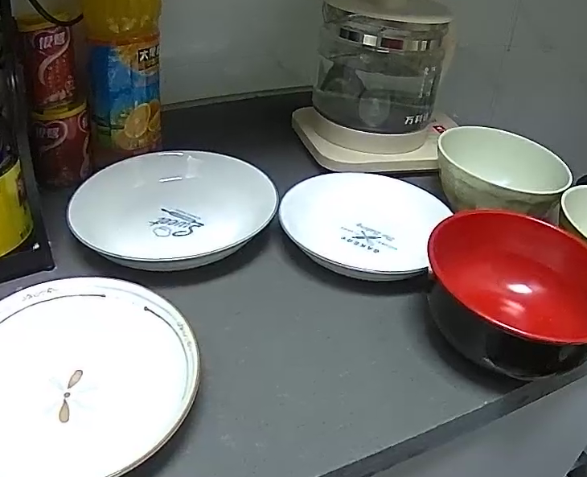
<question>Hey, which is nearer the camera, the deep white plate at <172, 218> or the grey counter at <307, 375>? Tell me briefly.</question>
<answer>the grey counter</answer>
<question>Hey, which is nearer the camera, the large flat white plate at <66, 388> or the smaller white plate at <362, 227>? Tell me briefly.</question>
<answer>the large flat white plate</answer>
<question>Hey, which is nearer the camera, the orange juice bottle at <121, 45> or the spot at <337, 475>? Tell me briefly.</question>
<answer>the spot at <337, 475></answer>
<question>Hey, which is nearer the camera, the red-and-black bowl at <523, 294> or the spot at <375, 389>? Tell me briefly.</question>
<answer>the spot at <375, 389></answer>
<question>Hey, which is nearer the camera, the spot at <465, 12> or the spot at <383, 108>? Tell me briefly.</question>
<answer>the spot at <383, 108></answer>
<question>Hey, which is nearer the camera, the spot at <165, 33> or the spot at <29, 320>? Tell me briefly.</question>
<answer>the spot at <29, 320></answer>
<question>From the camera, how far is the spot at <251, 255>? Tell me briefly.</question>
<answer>54.9 centimetres from the camera.</answer>
